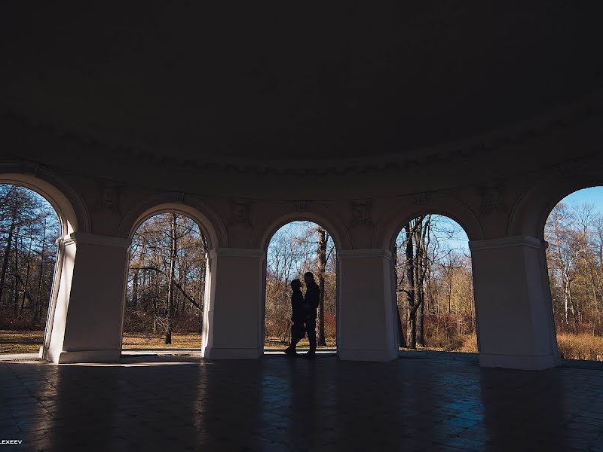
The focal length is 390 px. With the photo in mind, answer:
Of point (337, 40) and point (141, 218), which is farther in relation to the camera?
point (141, 218)

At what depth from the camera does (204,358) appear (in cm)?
1088

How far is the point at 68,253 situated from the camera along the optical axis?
10350mm

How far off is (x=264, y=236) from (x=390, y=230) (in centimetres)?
384

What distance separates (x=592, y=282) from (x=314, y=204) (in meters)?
18.3

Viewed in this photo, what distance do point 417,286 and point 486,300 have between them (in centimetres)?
708

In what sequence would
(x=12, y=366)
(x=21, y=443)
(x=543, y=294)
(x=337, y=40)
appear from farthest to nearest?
(x=543, y=294)
(x=12, y=366)
(x=337, y=40)
(x=21, y=443)

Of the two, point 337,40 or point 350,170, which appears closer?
point 337,40

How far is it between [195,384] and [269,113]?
582 centimetres

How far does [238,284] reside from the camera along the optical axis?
37.7 ft

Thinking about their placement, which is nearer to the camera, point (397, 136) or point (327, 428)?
point (327, 428)

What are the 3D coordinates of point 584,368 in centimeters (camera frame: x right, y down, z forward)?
(655, 330, 910)

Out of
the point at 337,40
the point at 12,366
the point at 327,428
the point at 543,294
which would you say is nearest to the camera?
the point at 327,428

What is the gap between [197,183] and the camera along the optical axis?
38.3 feet

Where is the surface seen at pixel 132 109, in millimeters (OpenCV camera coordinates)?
(-3797, -2614, 8793)

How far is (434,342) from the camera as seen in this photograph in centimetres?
1822

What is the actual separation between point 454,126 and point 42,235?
1977 centimetres

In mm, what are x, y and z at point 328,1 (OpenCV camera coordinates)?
(386, -3235, 5661)

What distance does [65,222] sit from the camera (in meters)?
10.7

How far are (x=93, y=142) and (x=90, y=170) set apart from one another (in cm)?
84

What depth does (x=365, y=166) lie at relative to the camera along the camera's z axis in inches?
453

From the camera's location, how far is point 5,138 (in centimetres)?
905

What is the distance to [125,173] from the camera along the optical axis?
1084cm
